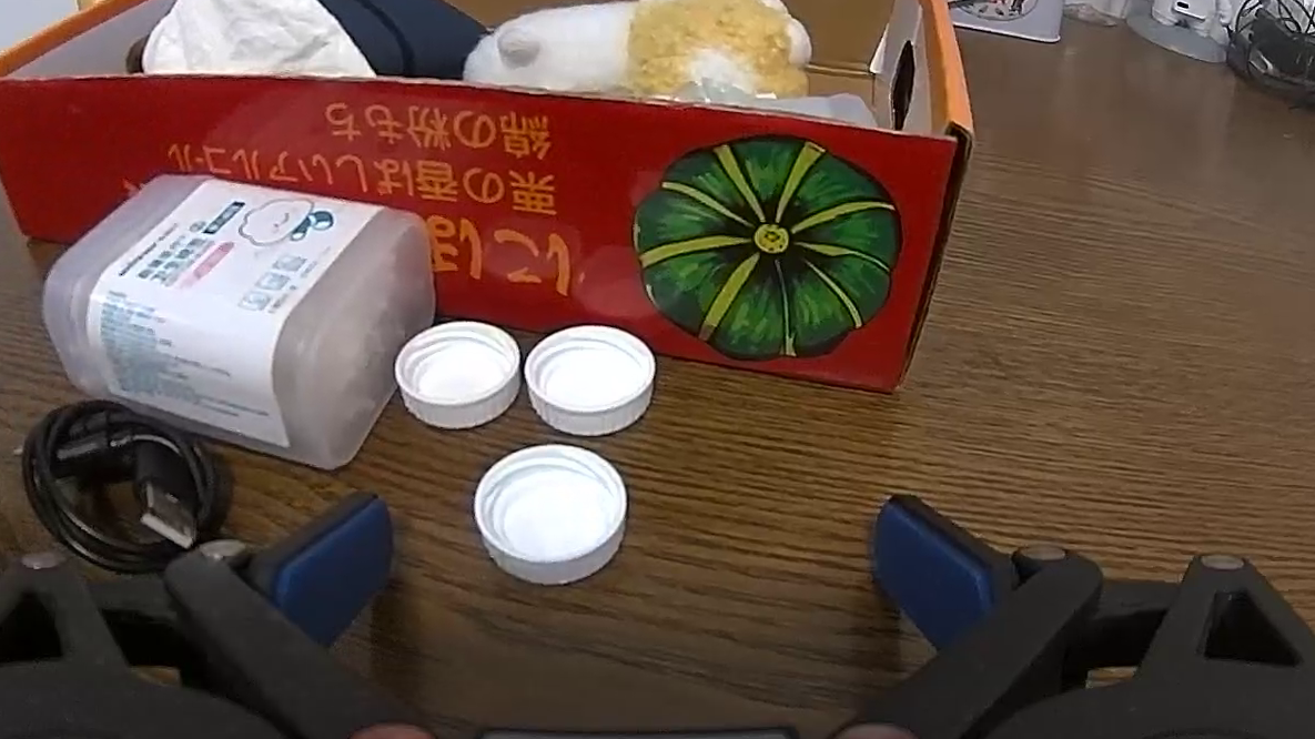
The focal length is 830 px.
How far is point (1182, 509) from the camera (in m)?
0.17
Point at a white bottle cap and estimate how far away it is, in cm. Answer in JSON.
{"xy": [553, 507], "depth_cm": 16.1}
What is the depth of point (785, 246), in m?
0.18
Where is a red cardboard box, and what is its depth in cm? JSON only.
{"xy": [737, 236], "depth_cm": 18.1}
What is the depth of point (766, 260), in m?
0.18
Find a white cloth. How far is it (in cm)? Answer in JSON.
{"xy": [238, 17], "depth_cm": 21.3}
